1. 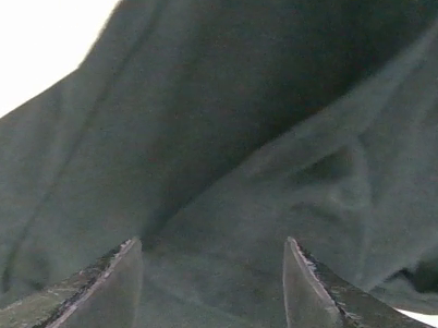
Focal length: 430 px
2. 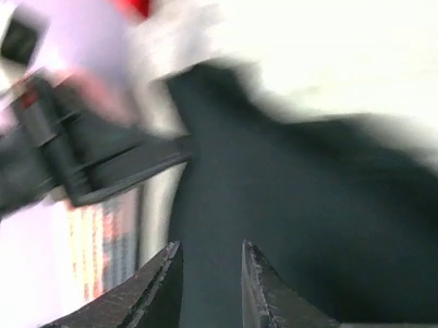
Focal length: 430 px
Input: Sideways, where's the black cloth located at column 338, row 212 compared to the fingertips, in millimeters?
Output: 46 mm to the right
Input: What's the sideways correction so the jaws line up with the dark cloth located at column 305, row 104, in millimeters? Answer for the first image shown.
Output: 36 mm to the right
